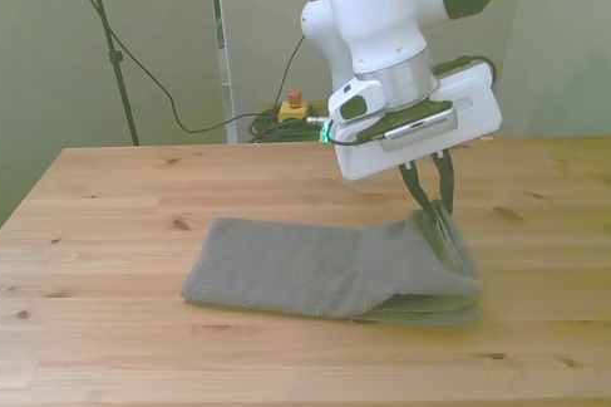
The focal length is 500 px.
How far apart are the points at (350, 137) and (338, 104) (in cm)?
4.2
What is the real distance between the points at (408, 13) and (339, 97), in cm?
12.8
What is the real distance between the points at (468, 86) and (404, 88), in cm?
8.1
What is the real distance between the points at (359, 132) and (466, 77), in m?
0.134
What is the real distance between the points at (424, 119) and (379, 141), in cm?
5.8
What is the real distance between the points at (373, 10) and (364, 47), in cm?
4.0
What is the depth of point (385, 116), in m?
0.584
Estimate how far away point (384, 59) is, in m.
0.534
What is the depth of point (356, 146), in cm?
60.2
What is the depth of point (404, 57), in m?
0.531
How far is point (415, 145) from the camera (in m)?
0.595
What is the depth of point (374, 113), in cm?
56.5
